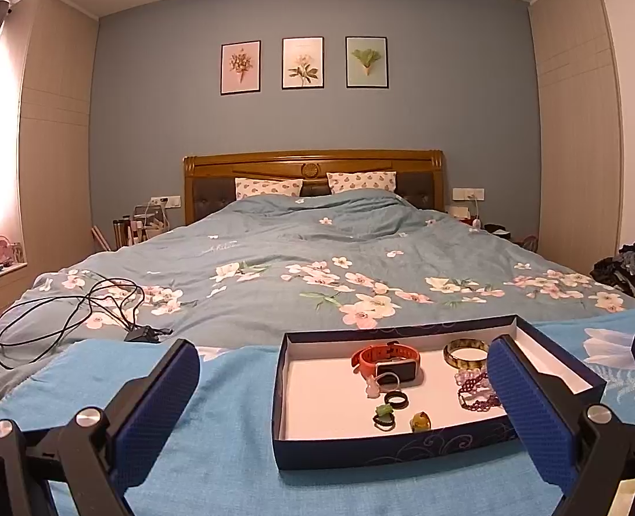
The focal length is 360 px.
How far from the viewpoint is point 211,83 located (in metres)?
2.296

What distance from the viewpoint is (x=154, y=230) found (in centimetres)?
238.9

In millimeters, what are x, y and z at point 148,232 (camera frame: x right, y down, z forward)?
(-1223, -173, 2377)

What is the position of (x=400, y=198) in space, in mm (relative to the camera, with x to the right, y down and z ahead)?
(508, -364, 2134)

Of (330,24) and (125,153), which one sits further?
(125,153)

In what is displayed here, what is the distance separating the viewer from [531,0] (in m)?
1.952

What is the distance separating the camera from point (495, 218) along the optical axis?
2448 mm

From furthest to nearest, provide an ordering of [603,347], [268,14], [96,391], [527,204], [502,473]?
1. [527,204]
2. [268,14]
3. [603,347]
4. [96,391]
5. [502,473]

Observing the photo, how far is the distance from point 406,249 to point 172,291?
33.13 inches

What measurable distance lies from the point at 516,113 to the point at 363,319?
2451 mm

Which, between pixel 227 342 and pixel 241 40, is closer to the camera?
pixel 227 342

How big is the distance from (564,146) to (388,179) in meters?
1.325

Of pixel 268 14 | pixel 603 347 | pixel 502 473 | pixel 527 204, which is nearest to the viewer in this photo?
pixel 502 473

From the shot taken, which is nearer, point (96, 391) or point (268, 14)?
point (96, 391)

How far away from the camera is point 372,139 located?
2350 mm

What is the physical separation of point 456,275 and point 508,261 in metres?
0.255

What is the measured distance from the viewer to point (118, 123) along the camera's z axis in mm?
2376

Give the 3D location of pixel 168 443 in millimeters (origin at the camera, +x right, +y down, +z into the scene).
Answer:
(-127, 156, 253)

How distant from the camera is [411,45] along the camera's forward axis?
2179mm

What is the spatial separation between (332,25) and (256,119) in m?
0.888

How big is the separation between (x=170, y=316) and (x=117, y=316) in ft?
0.460

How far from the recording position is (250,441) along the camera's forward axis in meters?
0.268

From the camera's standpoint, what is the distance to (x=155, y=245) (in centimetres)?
138.2
